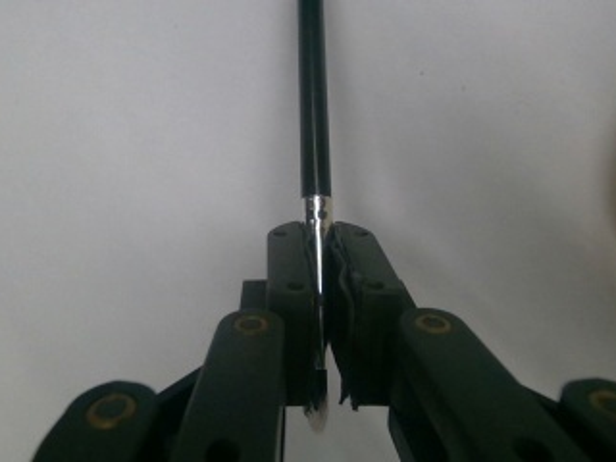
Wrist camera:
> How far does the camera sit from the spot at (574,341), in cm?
It's roughly 13 centimeters from the lens.
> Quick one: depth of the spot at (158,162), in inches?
Its depth is about 5 inches.
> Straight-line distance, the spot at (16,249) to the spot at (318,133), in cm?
The distance is about 11 centimeters.
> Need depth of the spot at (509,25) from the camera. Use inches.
That's 5 inches.
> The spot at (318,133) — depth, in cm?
Close to 9 centimeters.
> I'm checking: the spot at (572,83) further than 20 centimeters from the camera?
no
